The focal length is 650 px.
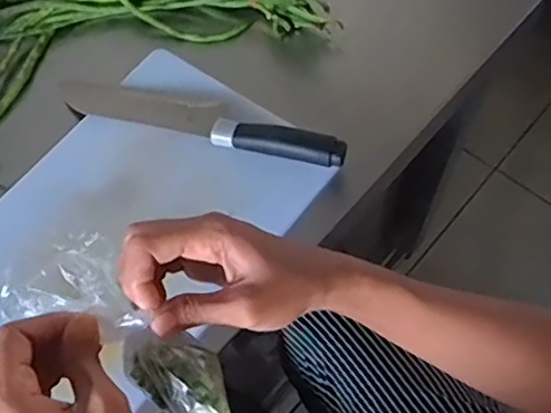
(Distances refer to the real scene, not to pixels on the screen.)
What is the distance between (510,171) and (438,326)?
122.3cm

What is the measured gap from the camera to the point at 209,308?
337 millimetres

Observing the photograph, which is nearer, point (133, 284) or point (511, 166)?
point (133, 284)

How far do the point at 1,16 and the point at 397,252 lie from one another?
777 mm

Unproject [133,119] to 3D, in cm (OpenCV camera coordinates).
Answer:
(-13.3, -8.1, 60.0)

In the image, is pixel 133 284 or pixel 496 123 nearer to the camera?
pixel 133 284

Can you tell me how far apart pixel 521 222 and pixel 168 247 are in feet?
4.354

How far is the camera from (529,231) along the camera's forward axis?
1503mm

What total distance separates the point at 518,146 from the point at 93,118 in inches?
46.87

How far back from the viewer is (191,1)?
678 millimetres

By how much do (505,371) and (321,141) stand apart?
24.9 cm

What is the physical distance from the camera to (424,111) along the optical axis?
767 mm

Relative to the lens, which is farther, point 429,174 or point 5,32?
point 429,174

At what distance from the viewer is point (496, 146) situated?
4.988ft

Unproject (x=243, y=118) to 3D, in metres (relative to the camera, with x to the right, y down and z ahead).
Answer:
(-0.030, -0.081, 0.601)

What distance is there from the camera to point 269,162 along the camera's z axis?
1.900 feet

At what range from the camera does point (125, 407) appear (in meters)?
0.303

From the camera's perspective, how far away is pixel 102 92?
62.5cm

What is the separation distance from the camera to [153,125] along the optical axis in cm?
59.9

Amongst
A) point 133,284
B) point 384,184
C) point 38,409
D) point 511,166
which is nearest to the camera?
point 38,409

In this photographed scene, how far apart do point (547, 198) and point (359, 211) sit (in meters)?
0.576

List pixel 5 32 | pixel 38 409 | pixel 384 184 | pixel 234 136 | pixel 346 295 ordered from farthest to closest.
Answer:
1. pixel 384 184
2. pixel 5 32
3. pixel 234 136
4. pixel 346 295
5. pixel 38 409

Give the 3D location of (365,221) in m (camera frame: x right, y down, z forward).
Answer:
(0.160, 0.027, 1.160)
